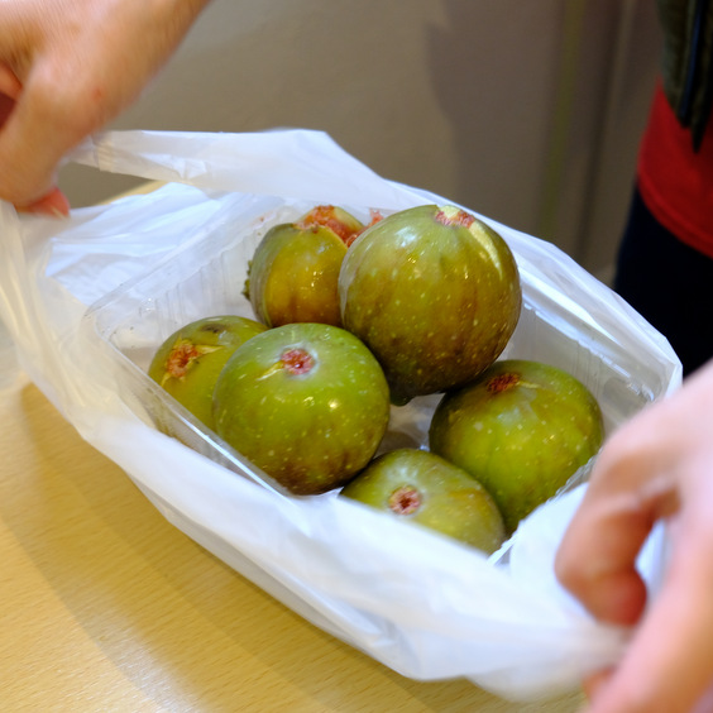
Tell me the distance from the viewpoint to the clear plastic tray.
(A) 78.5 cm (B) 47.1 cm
(B) 47.1 cm
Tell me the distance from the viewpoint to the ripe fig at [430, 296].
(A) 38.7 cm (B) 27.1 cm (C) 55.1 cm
(A) 38.7 cm
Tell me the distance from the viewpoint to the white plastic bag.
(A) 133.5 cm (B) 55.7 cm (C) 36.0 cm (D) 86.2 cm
(C) 36.0 cm
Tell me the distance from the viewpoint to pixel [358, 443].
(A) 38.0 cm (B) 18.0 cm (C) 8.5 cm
(A) 38.0 cm
